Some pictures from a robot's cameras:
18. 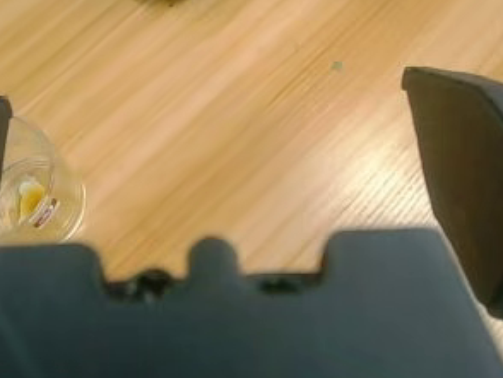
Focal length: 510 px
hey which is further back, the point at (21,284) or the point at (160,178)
point at (160,178)
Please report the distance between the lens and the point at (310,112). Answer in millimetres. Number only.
365
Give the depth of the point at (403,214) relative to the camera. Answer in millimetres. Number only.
353
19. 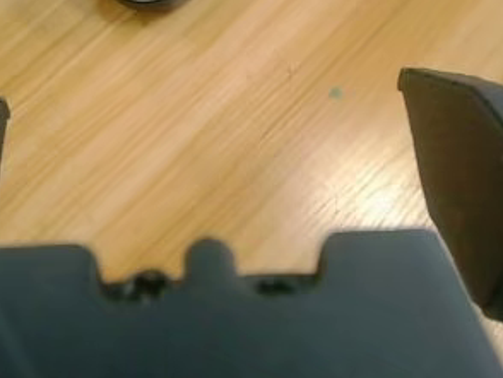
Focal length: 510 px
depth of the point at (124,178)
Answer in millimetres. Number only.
301
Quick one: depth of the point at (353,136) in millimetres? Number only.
324
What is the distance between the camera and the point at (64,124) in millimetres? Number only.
304
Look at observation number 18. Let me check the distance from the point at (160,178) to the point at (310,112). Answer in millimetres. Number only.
117
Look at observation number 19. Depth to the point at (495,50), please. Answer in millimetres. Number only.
350
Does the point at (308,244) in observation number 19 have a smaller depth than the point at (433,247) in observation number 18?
no
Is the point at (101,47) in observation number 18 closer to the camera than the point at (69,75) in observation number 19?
no
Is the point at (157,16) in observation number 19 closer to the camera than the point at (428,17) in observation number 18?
yes
